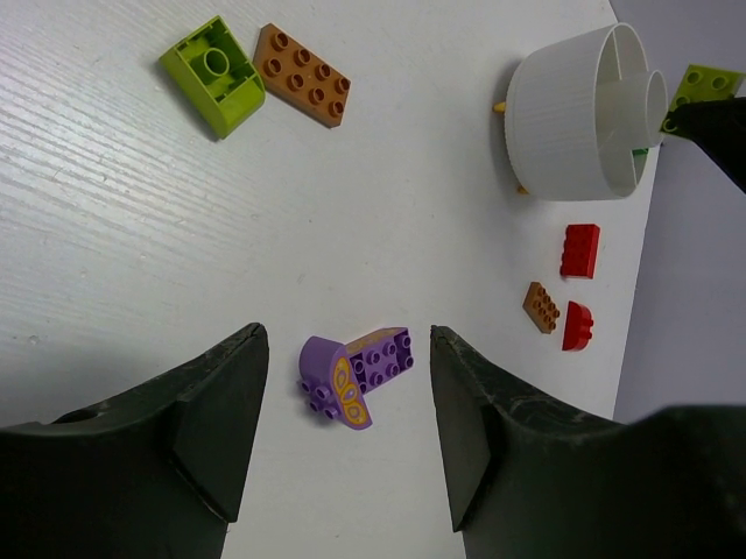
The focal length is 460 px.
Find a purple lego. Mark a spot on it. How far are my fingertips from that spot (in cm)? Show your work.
Where the fingertips would meet: pixel (347, 335), depth ≈ 14.9 cm
Purple lego: pixel (338, 373), depth ≈ 27.8 cm
Ahead = object depth − fingertip depth = 27.8 − 14.9 = 12.9 cm
Right of the fingertips ≈ -1.0 cm
Down from the fingertips ≈ 3.7 cm
Straight-line distance = √(ahead² + right² + down²) = √(12.9² + (-1.0)² + 3.7²) = 13.5 cm
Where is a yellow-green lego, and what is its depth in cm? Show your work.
Location: (208, 64)
Opposite edges: (190, 98), (245, 56)
Apparent span = √((245 − 190)² + (98 − 56)²) = 69 px
True span ≈ 3.6 cm
Distance = focal length × true span / apparent span = 460 × 3.6 / 69 = 24.0 cm
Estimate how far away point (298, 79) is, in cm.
26.8
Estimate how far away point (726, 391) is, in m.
0.673
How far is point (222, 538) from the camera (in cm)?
10.4
